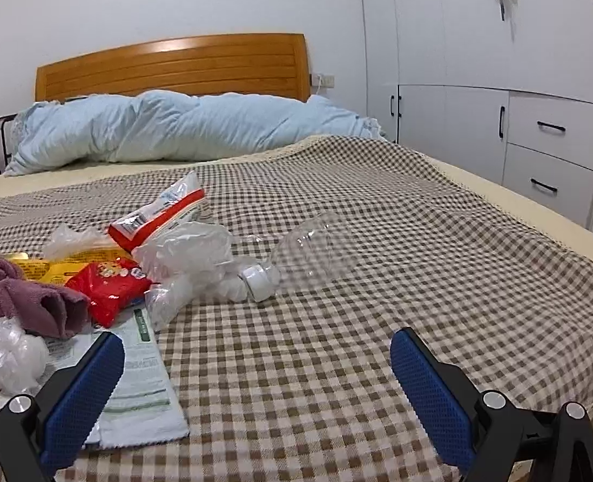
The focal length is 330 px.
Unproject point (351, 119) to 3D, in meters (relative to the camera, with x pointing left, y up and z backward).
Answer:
(-0.173, 0.367, -0.961)

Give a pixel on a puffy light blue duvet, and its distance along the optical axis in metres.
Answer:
(173,125), 0.880 metres

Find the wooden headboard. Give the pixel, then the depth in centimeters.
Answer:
[173,66], 171.5 centimeters

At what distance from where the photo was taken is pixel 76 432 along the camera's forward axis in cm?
6.5

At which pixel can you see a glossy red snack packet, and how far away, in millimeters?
(111, 287), 255 millimeters

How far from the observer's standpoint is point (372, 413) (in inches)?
7.02

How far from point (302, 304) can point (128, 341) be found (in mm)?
149

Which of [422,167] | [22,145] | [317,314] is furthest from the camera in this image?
[22,145]

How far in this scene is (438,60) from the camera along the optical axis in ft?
4.397

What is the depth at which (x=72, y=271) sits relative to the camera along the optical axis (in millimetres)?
278

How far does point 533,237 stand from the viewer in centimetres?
35.6

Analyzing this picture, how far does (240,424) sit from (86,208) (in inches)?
21.41

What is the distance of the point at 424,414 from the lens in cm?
8.6

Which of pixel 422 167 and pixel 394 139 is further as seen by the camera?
pixel 394 139

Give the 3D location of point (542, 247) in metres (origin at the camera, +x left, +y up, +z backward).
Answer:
(-0.311, -0.008, -0.335)

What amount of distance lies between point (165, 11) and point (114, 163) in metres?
1.306

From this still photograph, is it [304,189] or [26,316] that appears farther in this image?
[304,189]

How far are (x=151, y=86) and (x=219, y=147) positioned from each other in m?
1.238

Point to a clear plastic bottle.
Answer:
(309, 252)

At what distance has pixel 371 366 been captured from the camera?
216 mm

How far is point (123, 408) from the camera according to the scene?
159 millimetres
